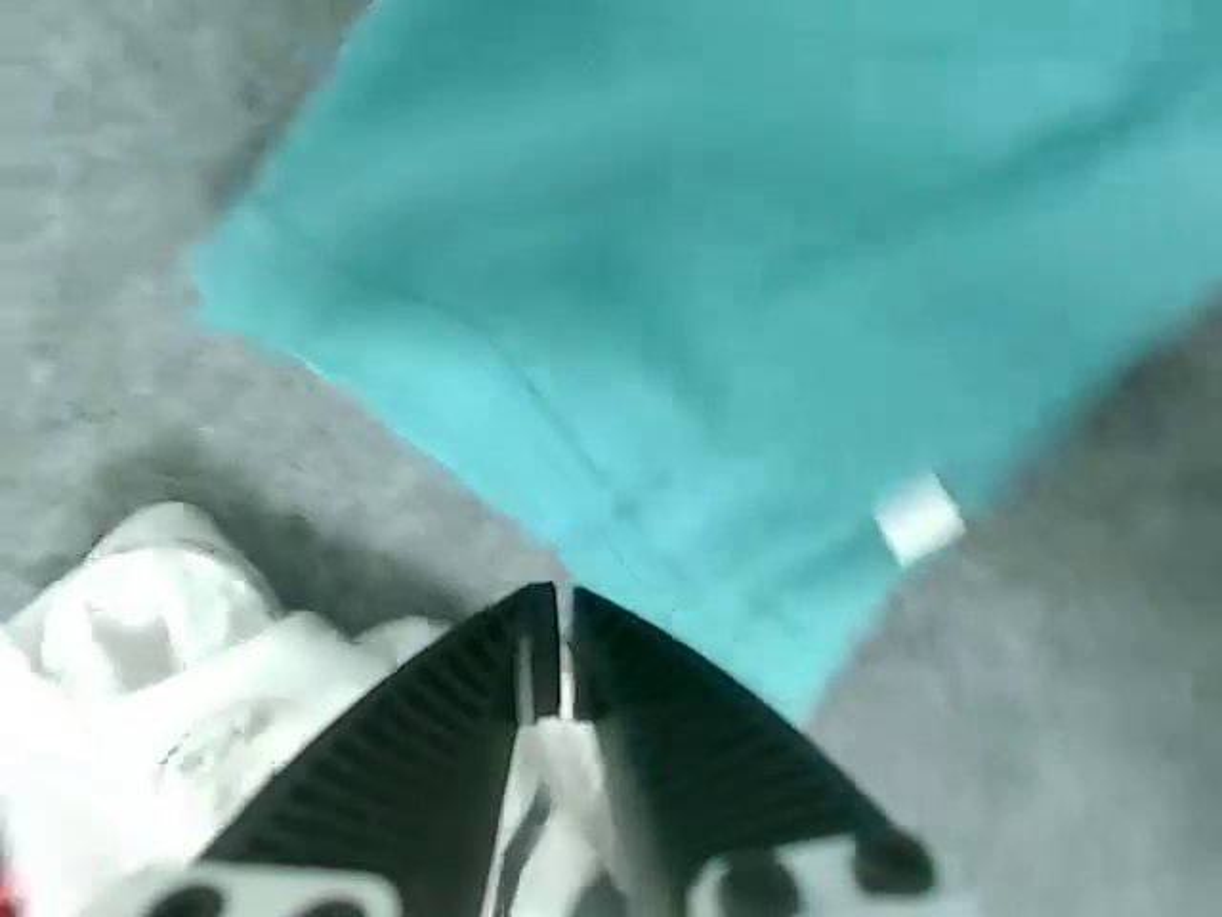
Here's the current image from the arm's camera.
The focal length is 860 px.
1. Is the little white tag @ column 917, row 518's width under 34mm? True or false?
true
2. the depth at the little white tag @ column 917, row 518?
approximately 18.1cm
